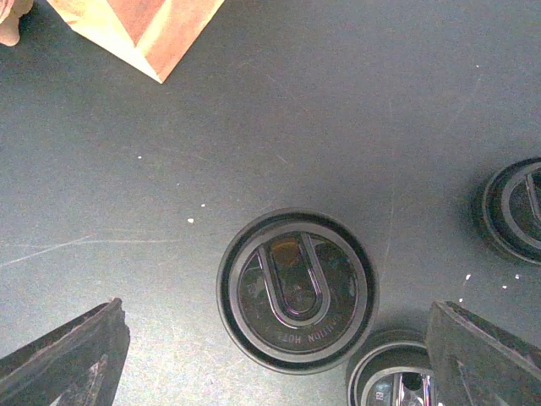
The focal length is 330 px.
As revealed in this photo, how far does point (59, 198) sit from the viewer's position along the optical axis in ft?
1.025

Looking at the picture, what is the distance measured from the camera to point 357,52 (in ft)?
1.053

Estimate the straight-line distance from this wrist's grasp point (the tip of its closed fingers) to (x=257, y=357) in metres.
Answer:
0.093

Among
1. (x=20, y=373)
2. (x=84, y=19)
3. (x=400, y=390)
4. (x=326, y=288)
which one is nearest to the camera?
(x=20, y=373)

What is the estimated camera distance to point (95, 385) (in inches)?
3.24

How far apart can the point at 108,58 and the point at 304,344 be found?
33.1 cm

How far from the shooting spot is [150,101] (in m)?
0.324

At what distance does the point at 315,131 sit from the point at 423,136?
98 millimetres

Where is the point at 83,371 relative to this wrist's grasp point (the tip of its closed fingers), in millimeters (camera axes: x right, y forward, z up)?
(-45, -20, -5)

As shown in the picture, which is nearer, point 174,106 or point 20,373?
point 20,373

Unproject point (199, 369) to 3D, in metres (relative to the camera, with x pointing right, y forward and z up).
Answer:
(-0.057, 0.279, -0.140)

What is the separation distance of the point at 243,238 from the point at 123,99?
22.6 cm

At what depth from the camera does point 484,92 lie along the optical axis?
1.007ft

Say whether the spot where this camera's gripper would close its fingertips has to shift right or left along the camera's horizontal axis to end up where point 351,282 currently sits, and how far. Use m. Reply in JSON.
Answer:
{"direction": "right", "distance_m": 0.040}

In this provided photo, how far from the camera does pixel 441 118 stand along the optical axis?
30.5cm

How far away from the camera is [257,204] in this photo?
30.1 centimetres

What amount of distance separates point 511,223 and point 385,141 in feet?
0.390

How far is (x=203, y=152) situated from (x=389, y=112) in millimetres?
179

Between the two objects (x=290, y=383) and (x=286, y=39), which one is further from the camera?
(x=286, y=39)

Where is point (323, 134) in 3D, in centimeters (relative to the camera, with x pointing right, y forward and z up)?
(5.2, 30.8, 6.4)

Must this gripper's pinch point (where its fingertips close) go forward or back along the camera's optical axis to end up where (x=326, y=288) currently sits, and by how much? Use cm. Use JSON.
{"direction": "forward", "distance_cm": 7.0}

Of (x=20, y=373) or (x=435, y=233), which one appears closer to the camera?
(x=20, y=373)

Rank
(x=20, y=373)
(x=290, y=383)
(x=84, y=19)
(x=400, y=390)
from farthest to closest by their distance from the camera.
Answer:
1. (x=84, y=19)
2. (x=290, y=383)
3. (x=400, y=390)
4. (x=20, y=373)

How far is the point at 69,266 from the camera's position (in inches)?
11.84

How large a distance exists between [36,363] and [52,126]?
331 mm

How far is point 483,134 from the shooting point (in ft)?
0.984

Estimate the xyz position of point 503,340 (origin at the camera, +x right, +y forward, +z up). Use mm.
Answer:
(50, 69, -29)
